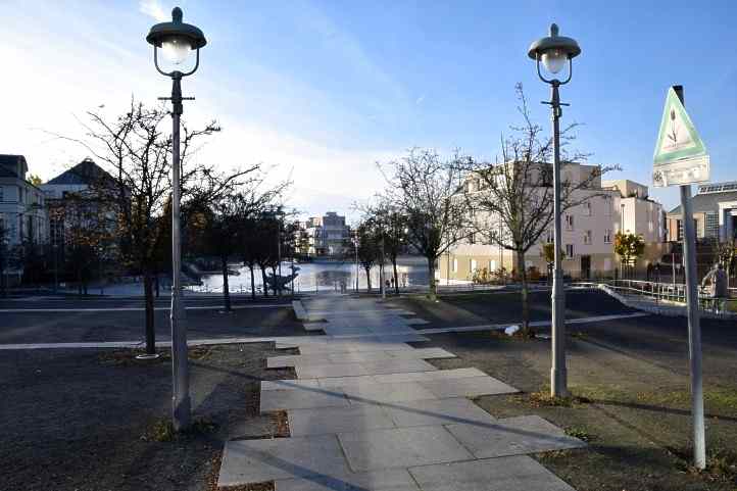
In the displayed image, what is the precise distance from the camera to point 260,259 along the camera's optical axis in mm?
34062

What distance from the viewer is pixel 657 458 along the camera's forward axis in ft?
18.4

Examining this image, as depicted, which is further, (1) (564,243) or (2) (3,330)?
(1) (564,243)

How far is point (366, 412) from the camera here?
741 cm

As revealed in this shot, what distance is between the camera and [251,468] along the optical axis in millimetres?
5453

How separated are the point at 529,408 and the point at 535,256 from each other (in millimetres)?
46585

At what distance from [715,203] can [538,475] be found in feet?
240

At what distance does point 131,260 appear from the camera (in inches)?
452

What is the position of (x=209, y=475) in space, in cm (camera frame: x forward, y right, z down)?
(538, -154, 222)

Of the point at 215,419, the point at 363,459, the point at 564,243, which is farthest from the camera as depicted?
the point at 564,243

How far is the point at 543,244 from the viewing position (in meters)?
45.6

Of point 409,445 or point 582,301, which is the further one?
point 582,301

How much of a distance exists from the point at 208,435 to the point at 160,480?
126cm

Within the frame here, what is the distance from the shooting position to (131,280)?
5738 cm

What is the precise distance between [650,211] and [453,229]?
5205 centimetres

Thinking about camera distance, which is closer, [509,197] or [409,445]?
[409,445]

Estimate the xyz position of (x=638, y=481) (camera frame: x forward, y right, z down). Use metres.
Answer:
(5.05, 2.46, 2.15)

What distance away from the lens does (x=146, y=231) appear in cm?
1139

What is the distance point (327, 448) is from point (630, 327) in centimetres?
1305

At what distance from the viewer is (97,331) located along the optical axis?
16.6 metres

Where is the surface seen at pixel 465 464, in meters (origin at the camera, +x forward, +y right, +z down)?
(5.52, 0.97, 2.18)

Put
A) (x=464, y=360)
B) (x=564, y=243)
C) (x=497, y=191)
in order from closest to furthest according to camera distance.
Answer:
(x=464, y=360), (x=497, y=191), (x=564, y=243)

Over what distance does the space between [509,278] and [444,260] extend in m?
13.8
